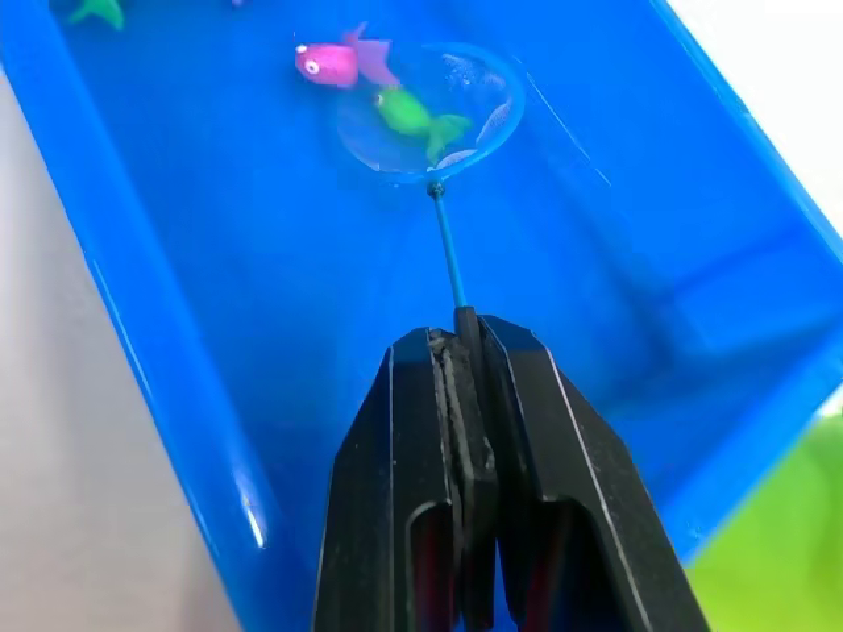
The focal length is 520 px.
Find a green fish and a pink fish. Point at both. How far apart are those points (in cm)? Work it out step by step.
Green fish: at (402, 111), depth ≈ 18.0 cm
Pink fish: at (326, 65), depth ≈ 17.6 cm
Difference in the image plane ≈ 3.0 cm
Depth difference = 18.0 - 17.6 = 0.4 cm
Distance = √(difference in the image plane² + depth difference²) = √(3.0² + 0.4²) = 3.0 cm
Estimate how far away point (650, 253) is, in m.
0.20
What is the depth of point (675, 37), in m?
0.17
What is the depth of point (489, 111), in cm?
18.0
